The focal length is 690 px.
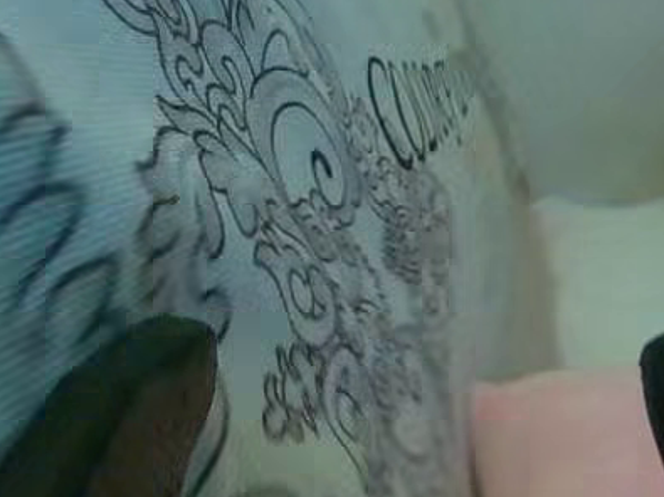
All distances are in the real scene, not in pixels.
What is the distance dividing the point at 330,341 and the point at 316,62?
0.343 ft

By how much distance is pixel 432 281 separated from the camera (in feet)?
0.97

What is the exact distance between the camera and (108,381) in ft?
0.25

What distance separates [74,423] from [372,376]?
0.13 metres

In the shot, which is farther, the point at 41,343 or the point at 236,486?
the point at 236,486

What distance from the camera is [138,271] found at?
0.343 feet

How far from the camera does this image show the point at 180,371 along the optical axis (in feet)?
0.28

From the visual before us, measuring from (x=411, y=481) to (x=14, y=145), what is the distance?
15.5 centimetres

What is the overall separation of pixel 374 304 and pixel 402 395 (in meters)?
0.03

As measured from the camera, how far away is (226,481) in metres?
0.12

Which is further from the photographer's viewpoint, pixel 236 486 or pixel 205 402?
pixel 236 486

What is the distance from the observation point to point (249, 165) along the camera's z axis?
154mm

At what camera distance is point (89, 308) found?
3.74 inches

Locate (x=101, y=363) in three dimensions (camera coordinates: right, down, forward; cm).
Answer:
(-2.7, 1.4, 8.1)

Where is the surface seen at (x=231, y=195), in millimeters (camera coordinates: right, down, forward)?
(-20, -10, 139)

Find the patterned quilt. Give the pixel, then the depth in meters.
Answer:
(251, 219), 0.145 meters

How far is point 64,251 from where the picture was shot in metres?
0.09
